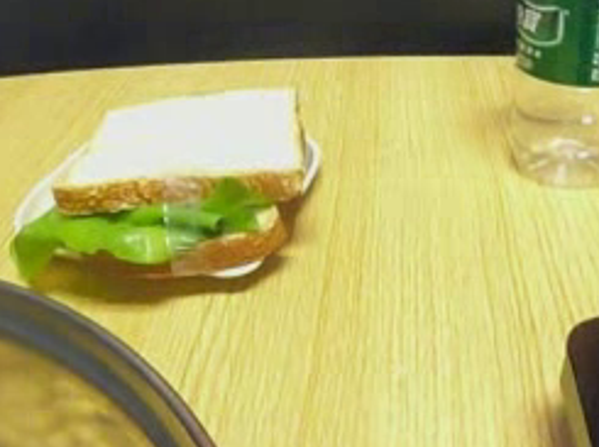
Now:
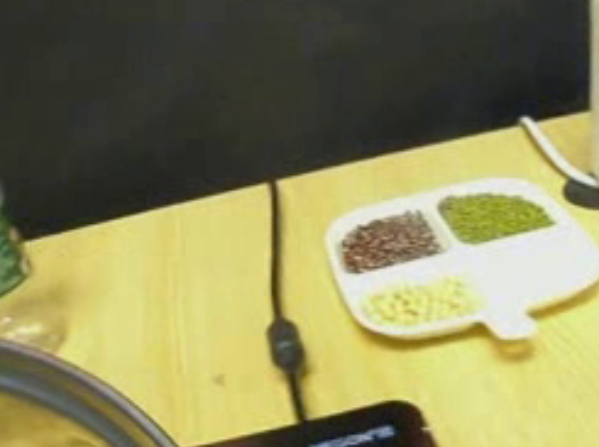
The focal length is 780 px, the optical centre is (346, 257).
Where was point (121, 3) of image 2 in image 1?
out of view
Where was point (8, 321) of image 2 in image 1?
[591, 131]
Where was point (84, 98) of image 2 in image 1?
out of view
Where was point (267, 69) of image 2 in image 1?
out of view
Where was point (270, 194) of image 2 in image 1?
out of view
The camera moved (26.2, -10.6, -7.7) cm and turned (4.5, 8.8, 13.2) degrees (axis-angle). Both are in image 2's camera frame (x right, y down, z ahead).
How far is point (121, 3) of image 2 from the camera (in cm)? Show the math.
Match in image 1: out of view, so can't triangulate
Estimated depth ≈ 58.1 cm
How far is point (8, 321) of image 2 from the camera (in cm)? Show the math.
Match in image 1: (591, 131)
Lens distortion: too large to triangulate
Estimated depth ≈ 46.2 cm
